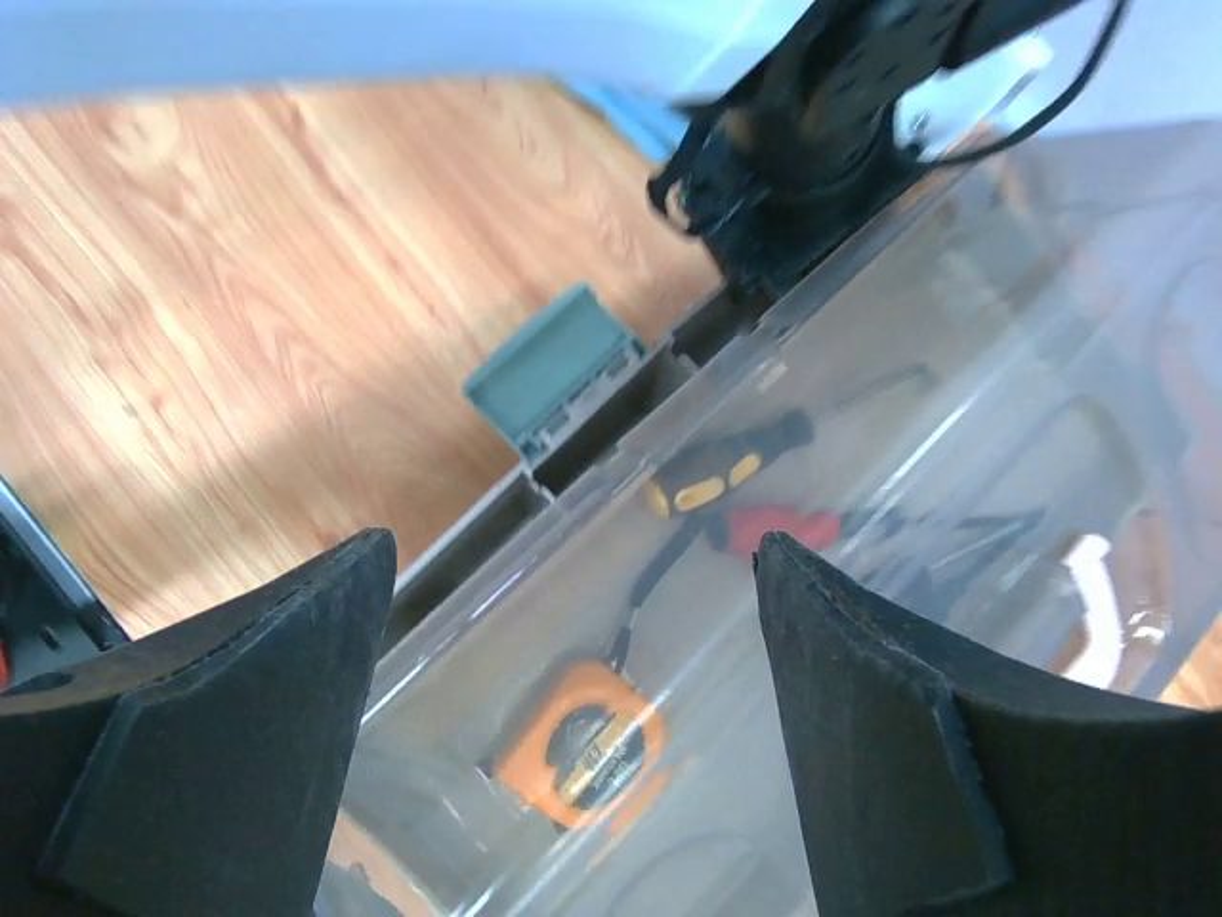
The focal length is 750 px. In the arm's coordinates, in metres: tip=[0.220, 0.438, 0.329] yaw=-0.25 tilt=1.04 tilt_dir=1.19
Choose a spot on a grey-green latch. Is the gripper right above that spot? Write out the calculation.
Grey-green latch: at (556, 373)
Going straight down, the gripper lands at: (509, 560)
Offset right in the image ≈ 0.031 m
Offset up in the image ≈ 0.099 m
Image right, in the arm's axes = (cos(yaw), sin(yaw)) = (cos(-0.25), sin(-0.25)) = (0.969, -0.247)
Image up, in the arm's axes = (-sin(yaw), cos(yaw)) = (0.247, 0.969)
Move = offset right × image right + offset up × image up = 0.031 × (0.969, -0.247) + 0.099 × (0.247, 0.969) = (0.054, 0.088) m
Goal = tip + move = (0.220, 0.438) + (0.054, 0.088) = (0.274, 0.526) m
Distance to move = √(0.054² + 0.088²) = 0.103 m
Lined up (within 0.02 m)? 0.103 ≥ 0.02, so no
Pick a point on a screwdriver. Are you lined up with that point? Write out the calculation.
Screwdriver: at (736, 465)
Going straight down, the gripper lands at: (509, 560)
Offset right in the image ≈ 0.093 m
Offset up in the image ≈ 0.040 m
Image right, in the arm's axes = (cos(yaw), sin(yaw)) = (cos(-0.25), sin(-0.25)) = (0.969, -0.247)
Image up, in the arm's axes = (-sin(yaw), cos(yaw)) = (0.247, 0.969)
Move = offset right × image right + offset up × image up = 0.093 × (0.969, -0.247) + 0.040 × (0.247, 0.969) = (0.100, 0.016) m
Goal = tip + move = (0.220, 0.438) + (0.100, 0.016) = (0.320, 0.454) m
Distance to move = √(0.100² + 0.016²) = 0.101 m
Lined up (within 0.02 m)? 0.101 ≥ 0.02, so no
